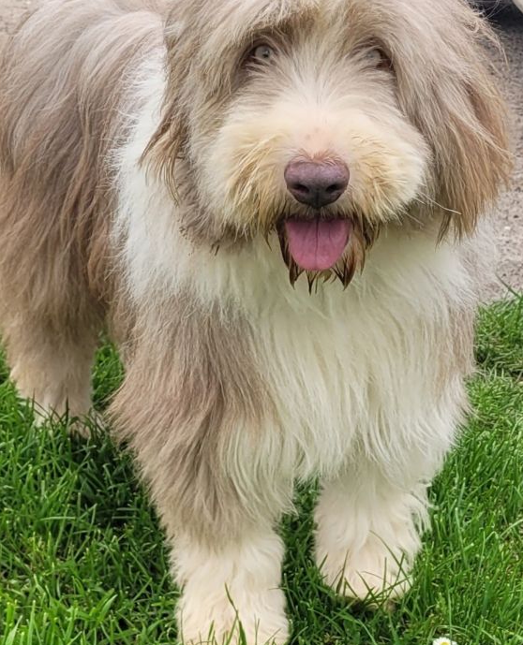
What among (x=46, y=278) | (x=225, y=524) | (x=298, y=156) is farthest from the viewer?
(x=46, y=278)

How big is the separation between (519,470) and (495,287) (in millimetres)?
1296

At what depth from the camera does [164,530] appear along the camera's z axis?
116 inches

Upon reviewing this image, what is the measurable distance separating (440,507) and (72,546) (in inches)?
38.7

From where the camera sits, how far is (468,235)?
7.70 feet

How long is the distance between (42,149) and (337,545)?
1.31 metres

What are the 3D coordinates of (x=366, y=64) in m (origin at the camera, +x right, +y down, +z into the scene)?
(0.19, -0.48, 2.15)

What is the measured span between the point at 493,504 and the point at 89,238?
132 cm

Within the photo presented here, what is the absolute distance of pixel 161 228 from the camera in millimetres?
2436

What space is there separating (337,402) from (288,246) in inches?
17.3

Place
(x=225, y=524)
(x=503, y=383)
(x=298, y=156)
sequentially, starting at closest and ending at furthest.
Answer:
(x=298, y=156)
(x=225, y=524)
(x=503, y=383)

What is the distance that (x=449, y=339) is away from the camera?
2524mm

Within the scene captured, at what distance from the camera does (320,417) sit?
8.00 ft

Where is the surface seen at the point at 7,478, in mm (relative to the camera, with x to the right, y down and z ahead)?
(-700, 430, 3185)

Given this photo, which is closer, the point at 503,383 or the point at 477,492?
the point at 477,492

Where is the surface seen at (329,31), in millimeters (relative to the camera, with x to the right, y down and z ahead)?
(123, -526, 2108)

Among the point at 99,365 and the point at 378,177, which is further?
the point at 99,365

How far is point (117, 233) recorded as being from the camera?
2.78 m

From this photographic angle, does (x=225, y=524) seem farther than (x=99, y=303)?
No

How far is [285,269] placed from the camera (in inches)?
89.4

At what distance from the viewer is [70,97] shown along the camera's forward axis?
3093 millimetres

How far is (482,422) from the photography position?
143 inches

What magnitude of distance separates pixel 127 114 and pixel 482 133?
88 centimetres
